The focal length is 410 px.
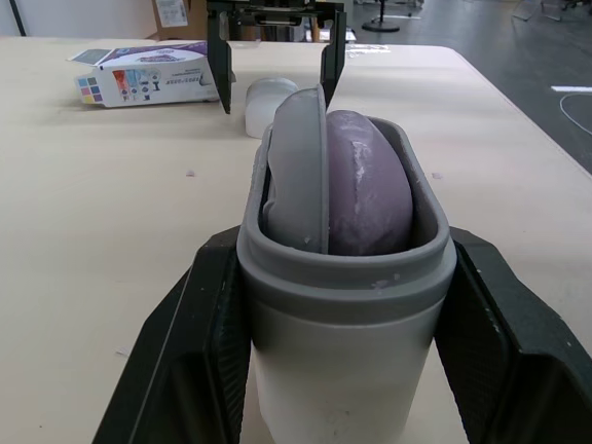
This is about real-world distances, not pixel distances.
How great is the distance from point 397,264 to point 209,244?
3.7 cm

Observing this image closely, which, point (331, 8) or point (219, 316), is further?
point (331, 8)

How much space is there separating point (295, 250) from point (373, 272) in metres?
0.01

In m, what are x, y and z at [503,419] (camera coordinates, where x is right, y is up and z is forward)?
(0.034, -0.032, 0.065)

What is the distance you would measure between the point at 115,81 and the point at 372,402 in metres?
0.30

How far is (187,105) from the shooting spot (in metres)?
0.33

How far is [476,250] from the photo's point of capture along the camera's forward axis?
0.247 ft

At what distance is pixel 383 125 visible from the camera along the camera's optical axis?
0.303 feet

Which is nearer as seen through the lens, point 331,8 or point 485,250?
point 485,250

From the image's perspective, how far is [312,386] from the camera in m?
0.08

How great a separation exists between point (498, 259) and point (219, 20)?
240 millimetres

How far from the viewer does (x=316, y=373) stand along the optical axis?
0.244 ft

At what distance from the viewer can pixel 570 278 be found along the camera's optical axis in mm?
173

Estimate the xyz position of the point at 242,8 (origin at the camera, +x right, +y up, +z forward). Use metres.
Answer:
(-0.034, 0.135, 0.252)

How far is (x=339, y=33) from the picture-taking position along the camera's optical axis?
25.6 cm

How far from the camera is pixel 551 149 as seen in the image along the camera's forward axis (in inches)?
10.76

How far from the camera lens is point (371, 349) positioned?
0.228 ft

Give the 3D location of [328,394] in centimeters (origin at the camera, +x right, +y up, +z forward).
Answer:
(0.6, -3.3, 7.8)

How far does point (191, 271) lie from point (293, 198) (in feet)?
0.07

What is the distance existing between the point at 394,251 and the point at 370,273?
0.01 meters
